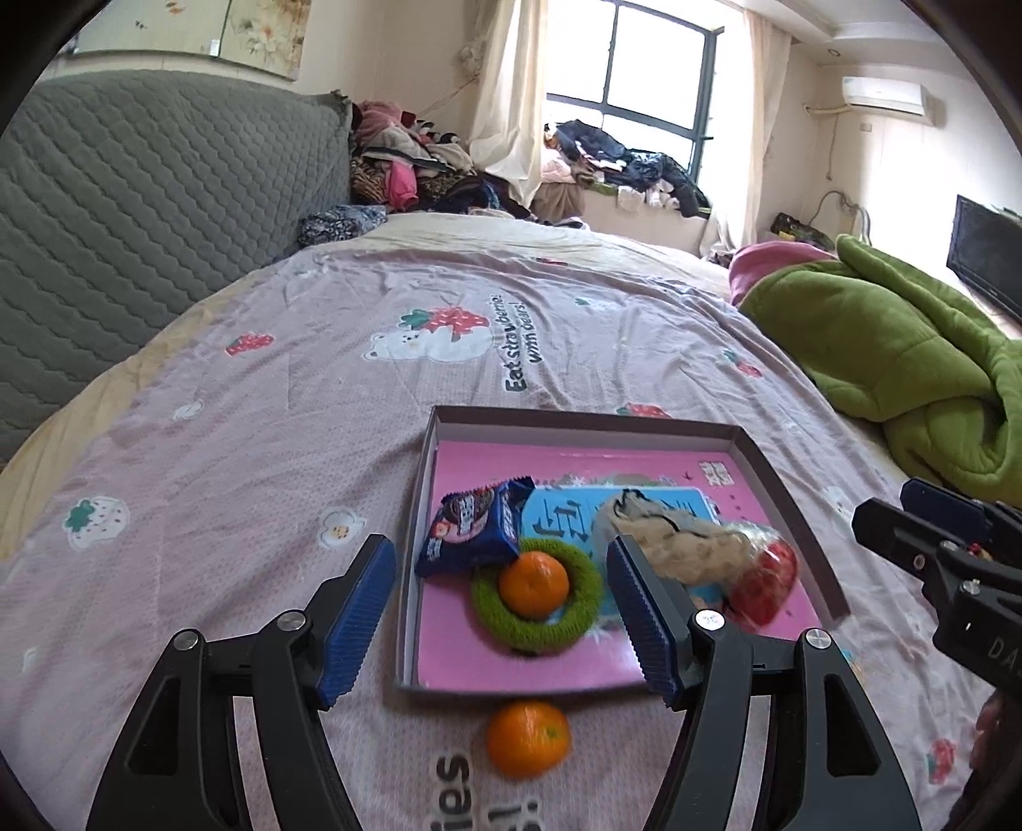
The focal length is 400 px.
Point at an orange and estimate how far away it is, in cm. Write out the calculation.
Pixel: (534, 583)
Endpoints: (508, 609), (561, 563)
Apparent size = sqrt((561 - 508)**2 + (609 - 563)**2) = 70 px
True size ~ 3.8 cm
Depth = focal length * true size / apparent size = 400 * 3.8 / 70 = 21.7 cm
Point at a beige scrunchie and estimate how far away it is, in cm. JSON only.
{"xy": [678, 544], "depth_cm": 19.9}
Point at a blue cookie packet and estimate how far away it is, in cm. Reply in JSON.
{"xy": [476, 528], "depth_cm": 21.3}
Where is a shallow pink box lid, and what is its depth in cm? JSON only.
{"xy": [575, 426], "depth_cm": 33.5}
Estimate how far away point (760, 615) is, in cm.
19.3
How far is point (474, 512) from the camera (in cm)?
22.6
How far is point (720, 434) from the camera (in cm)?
34.6
